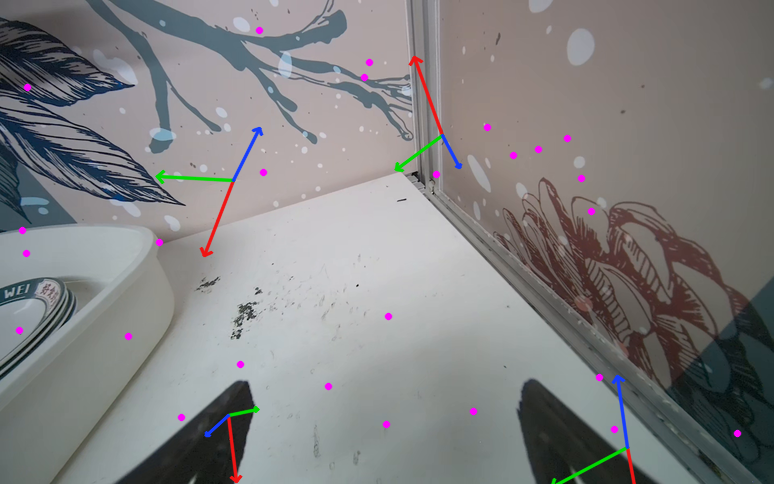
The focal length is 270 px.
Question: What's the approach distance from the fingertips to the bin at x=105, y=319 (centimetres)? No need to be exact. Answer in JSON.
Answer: {"result_cm": 11}

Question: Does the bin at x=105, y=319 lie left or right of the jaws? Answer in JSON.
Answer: {"result": "left"}

